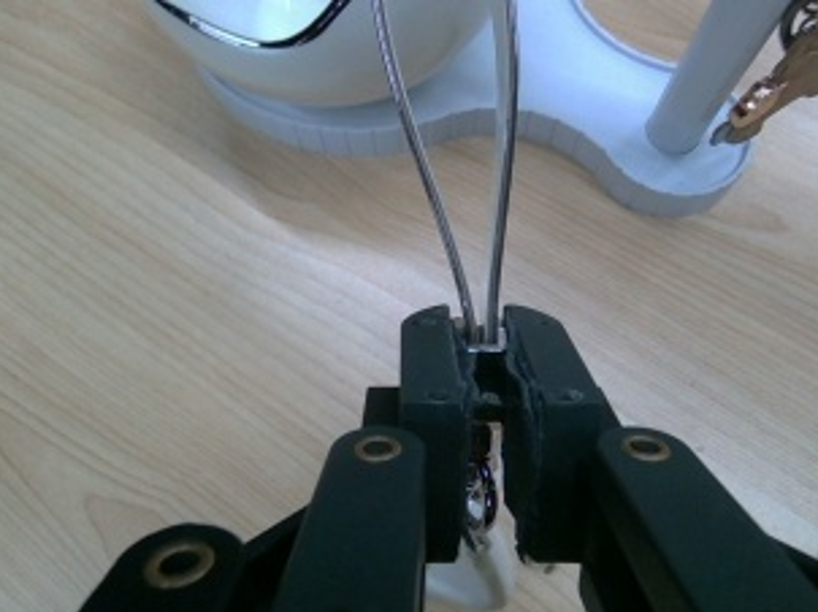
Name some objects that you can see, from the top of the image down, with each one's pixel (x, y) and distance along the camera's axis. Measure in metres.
white glossy round object: [302, 52], 0.163 m
light blue stand: [637, 123], 0.220 m

